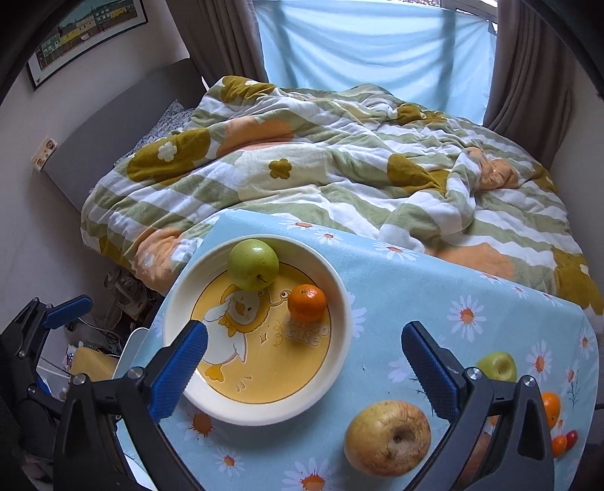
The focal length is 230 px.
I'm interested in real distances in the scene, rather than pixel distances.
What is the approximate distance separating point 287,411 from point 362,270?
0.17m

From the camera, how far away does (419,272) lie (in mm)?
247

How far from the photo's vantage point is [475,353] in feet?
0.61

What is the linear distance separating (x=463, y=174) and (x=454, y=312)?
0.48 metres

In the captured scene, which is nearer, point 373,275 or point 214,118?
point 373,275

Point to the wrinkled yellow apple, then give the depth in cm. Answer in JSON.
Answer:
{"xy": [388, 438], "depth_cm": 12.1}

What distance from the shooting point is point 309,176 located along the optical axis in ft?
2.00

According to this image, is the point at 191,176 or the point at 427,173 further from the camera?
the point at 191,176

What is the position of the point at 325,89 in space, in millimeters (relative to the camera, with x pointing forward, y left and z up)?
(1127, -140, 1017)

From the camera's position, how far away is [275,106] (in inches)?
26.25

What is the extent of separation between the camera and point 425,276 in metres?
0.24

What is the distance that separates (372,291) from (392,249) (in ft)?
0.25

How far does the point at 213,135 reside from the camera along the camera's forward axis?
659mm

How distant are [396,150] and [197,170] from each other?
673 mm

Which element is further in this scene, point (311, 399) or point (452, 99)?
point (452, 99)

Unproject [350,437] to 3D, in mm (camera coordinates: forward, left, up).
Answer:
(134, -37, -137)

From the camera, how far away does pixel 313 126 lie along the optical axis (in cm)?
71.0

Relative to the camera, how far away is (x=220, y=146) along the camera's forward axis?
68.0 cm
